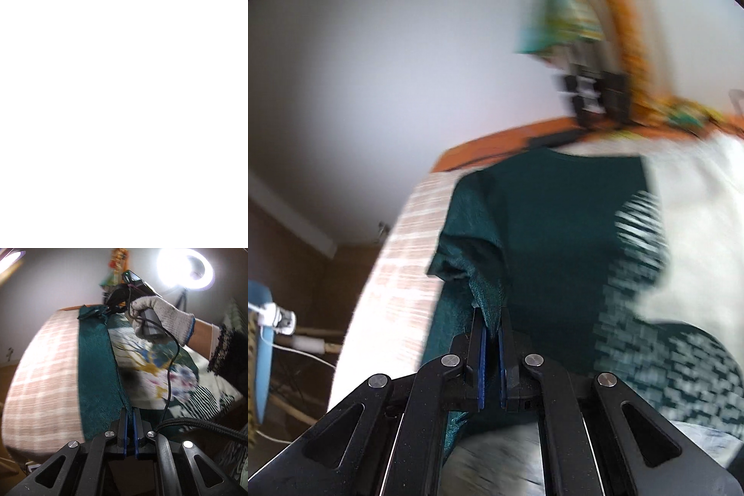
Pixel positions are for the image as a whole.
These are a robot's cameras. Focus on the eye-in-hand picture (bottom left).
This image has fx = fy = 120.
### Please determine how far apart the point at x=69, y=313 and the flat green garment @ x=96, y=370 are.
359 mm.

### Work out how far the flat green garment @ x=96, y=370 is from the camera's viewpoint.
196 mm.

### What's the range from the camera to the point at x=43, y=441?
116 mm.

### Measured from the camera, is the point at x=190, y=361 farther than the checked blanket @ x=44, y=372? (yes/no)
Yes.

### How far back from the lens is the point at x=60, y=332?
296 mm.

### does the camera sit more than 180 mm from the point at x=69, y=313
(yes/no)
Yes.

